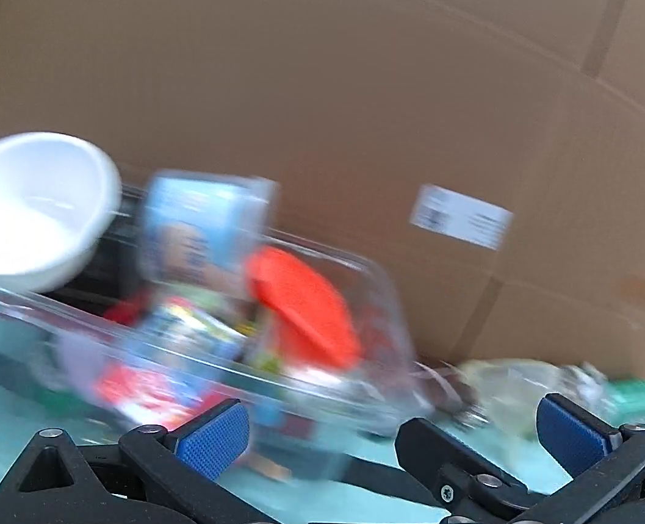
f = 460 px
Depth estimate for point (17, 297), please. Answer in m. 0.214 metres
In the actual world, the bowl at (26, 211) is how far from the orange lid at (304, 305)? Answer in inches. 8.3 inches
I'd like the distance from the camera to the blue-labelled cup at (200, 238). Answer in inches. 11.9 inches
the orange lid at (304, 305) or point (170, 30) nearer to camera the orange lid at (304, 305)
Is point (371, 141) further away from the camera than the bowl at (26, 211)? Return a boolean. true
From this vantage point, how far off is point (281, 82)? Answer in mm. 364 millimetres
